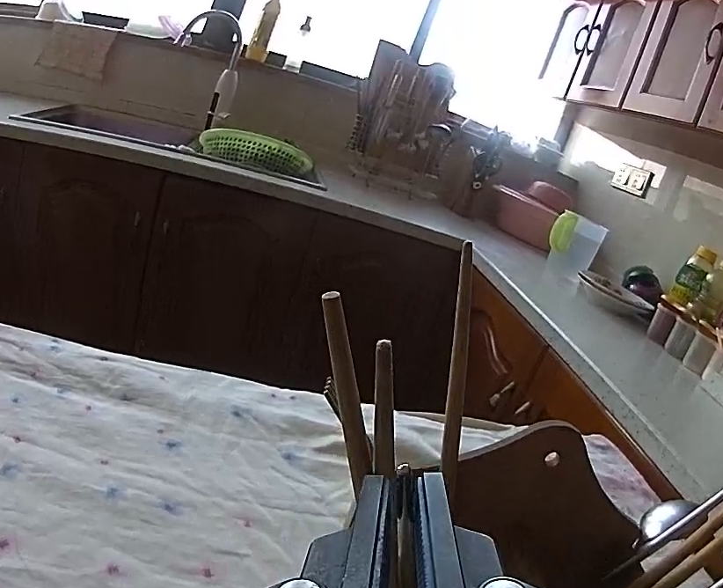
camera to pixel (143, 146) distance pls
[a] 2.16 m [b] 1.11 m
Answer:
[b]
What distance separates the wooden utensil holder at pixel (537, 479) from the camera?
[a] 0.85 m [b] 0.42 m [c] 1.70 m [d] 0.21 m
Answer:
[d]
How much is the distance from pixel (55, 75) to the wooden utensil holder at pixel (537, 479)?
[a] 4.66 m [b] 1.08 m [c] 1.76 m [d] 2.87 m
Answer:
[c]
What's the range from the camera to pixel (209, 462)?
[a] 0.23 m [b] 0.38 m
Answer:
[b]
